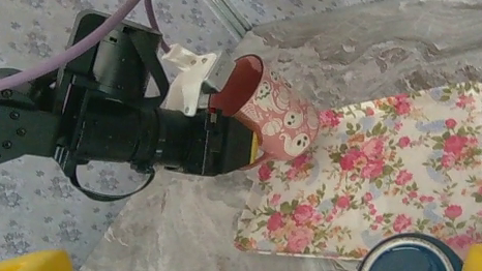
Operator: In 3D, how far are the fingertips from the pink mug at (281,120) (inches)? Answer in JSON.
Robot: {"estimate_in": 14}
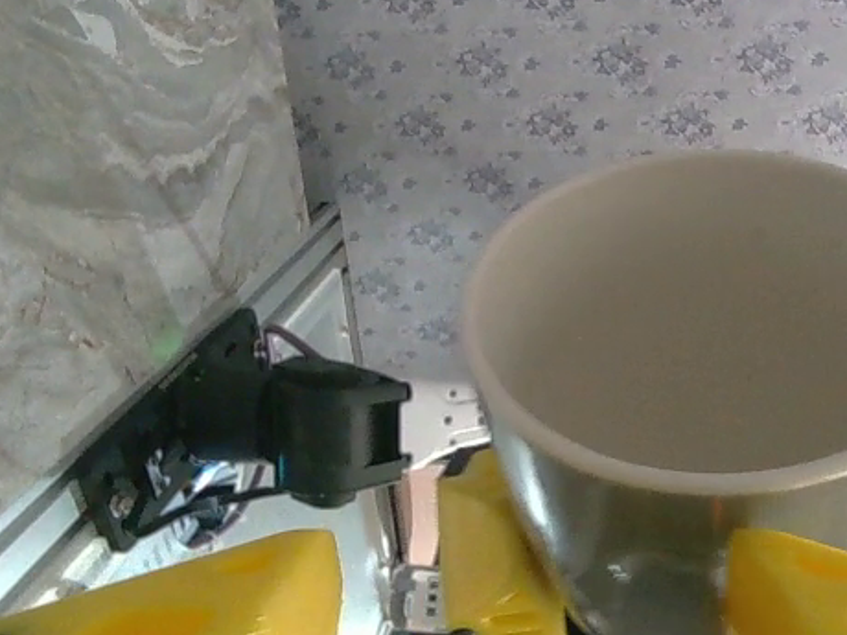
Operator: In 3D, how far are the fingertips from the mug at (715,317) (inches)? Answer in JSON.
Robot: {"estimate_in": 3}
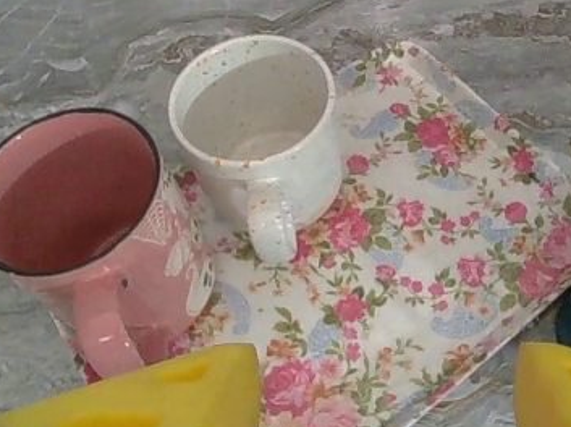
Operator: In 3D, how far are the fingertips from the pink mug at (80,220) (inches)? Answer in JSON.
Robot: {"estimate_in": 12}
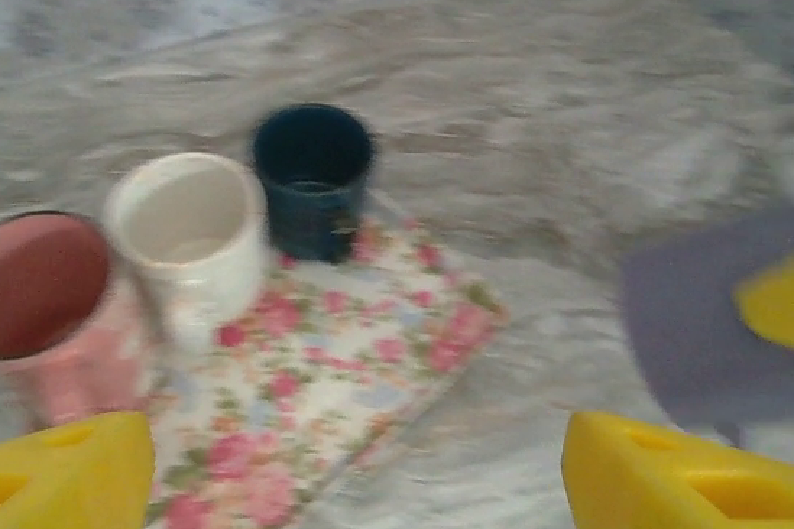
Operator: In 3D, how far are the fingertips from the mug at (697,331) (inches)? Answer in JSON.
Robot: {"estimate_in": 7}
